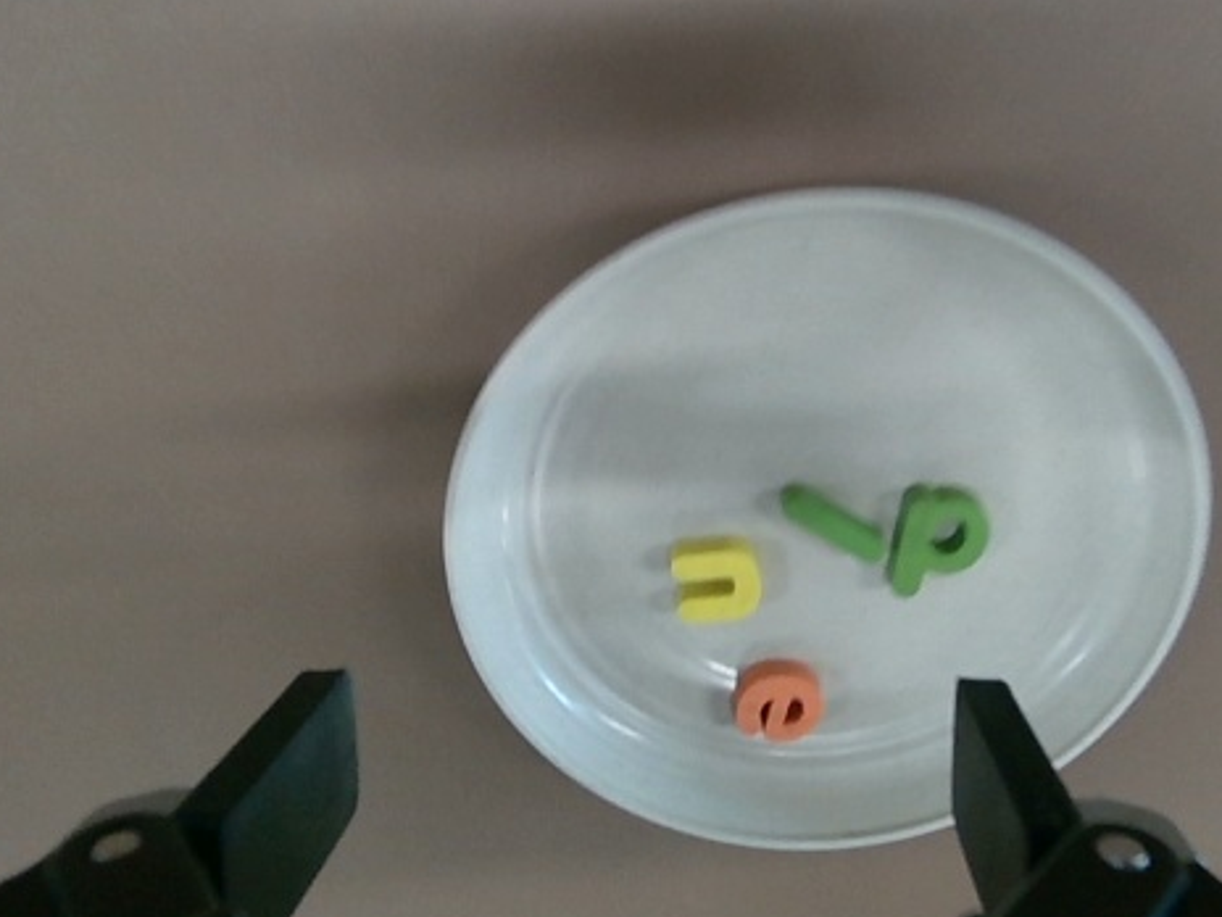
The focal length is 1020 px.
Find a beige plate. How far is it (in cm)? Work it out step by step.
Pixel: (830, 351)
Opposite edges: (490, 691), (1162, 340)
Apparent span = √((1162 − 490)² + (691 − 340)²) = 758 px
Physical span ≈ 19.8 cm
Distance = focal length × physical span / apparent span = 1020 × 19.8 / 758 = 26.6 cm
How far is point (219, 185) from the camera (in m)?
0.25
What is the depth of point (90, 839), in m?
0.10
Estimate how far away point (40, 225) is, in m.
0.26
